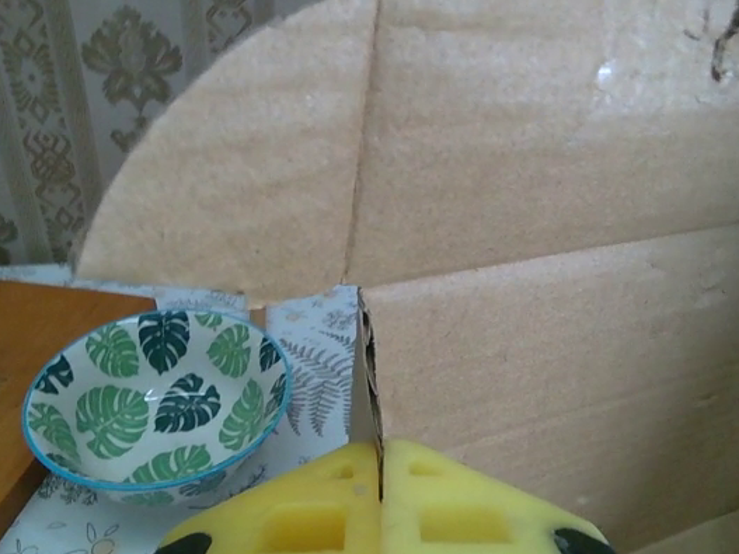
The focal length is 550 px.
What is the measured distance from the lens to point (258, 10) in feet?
1.33

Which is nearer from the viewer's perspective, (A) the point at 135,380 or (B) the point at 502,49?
(B) the point at 502,49

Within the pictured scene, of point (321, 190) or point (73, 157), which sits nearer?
point (321, 190)

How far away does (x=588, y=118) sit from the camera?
9.0cm

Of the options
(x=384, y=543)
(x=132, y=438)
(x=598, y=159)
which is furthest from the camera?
(x=132, y=438)

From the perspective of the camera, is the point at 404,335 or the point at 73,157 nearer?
the point at 404,335

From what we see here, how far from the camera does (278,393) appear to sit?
276 mm

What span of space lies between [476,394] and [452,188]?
0.05 metres

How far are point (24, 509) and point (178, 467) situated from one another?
0.241 feet

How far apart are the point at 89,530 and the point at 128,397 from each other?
0.07 metres

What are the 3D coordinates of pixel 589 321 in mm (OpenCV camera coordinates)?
(50, 10, 123)

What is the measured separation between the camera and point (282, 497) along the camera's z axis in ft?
0.24

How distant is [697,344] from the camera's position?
5.77 inches

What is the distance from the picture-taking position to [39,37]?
1.247 feet

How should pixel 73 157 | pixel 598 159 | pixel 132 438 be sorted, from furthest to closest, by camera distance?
pixel 73 157 → pixel 132 438 → pixel 598 159

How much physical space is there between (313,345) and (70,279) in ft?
0.69

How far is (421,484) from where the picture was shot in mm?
75

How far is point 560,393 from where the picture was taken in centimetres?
13.3

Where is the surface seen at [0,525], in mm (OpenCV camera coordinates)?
(-169, 114, 251)

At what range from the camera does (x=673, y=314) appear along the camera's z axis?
5.31 inches

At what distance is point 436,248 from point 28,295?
38.1 centimetres

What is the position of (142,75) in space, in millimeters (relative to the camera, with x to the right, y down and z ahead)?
(-171, -152, 409)
